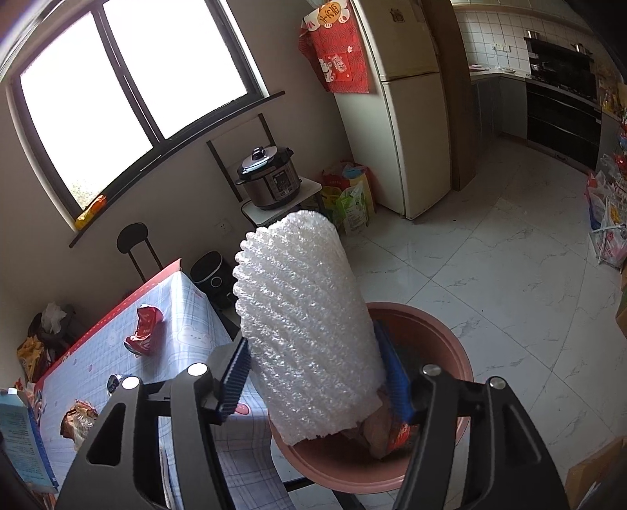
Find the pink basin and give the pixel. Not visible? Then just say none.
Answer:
(443, 345)
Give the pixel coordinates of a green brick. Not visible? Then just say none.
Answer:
none
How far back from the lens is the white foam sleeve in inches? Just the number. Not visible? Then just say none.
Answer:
3.9
